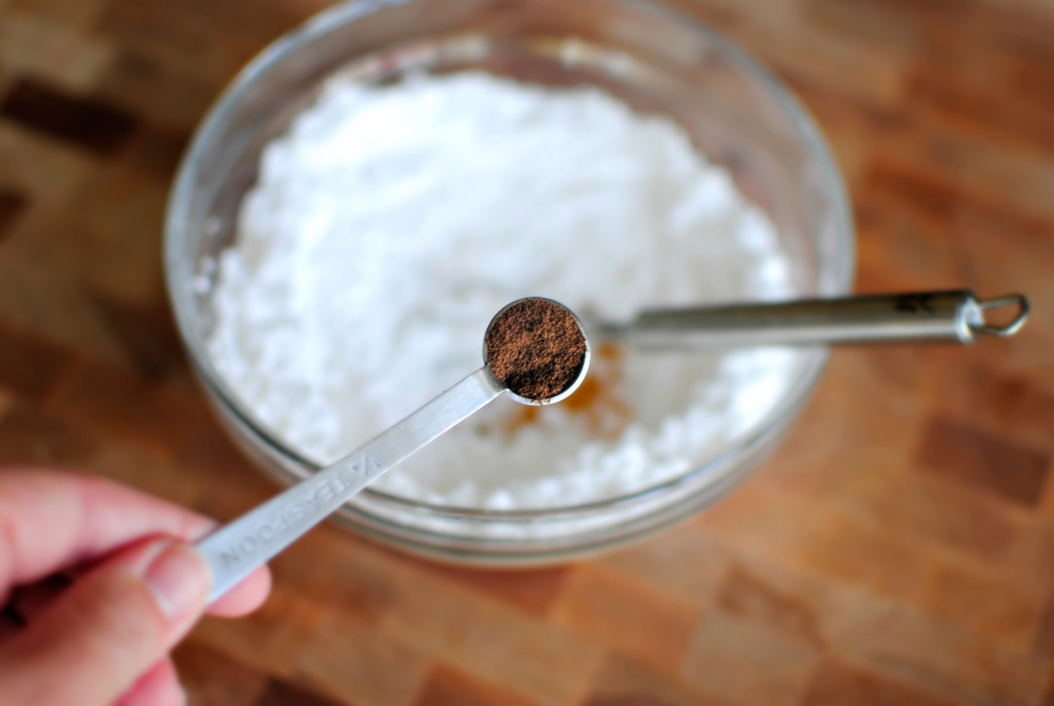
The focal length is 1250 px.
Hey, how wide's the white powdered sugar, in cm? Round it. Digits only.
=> 14
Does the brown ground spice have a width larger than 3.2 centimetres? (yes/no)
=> no
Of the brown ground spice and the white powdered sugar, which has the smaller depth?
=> brown ground spice
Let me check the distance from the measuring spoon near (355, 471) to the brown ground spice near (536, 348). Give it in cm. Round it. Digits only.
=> 4
